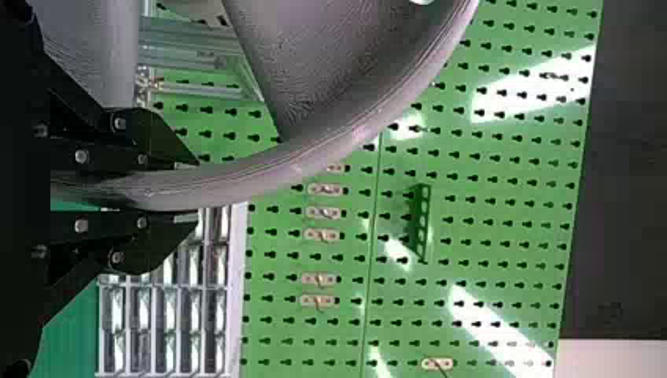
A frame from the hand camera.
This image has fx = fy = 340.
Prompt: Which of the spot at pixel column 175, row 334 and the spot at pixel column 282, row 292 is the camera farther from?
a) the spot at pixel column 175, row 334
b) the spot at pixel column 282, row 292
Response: b

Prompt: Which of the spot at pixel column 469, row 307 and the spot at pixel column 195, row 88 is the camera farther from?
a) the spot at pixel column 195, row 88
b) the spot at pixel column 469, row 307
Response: b

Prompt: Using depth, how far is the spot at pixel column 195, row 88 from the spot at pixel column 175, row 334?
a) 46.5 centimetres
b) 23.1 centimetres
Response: a

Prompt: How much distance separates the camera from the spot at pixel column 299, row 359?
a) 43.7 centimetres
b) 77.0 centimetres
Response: b

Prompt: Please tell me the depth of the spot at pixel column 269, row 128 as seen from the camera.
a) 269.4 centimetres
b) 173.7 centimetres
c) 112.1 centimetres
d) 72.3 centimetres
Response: d

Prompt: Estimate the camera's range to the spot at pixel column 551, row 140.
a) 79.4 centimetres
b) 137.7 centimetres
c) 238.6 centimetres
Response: a

